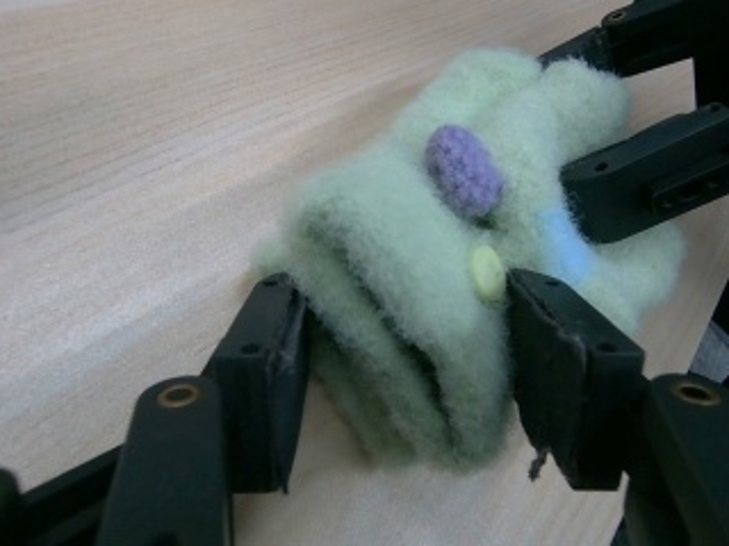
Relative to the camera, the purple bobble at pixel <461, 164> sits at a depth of 10.4 cm.
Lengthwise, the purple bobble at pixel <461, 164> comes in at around 2.1 cm.
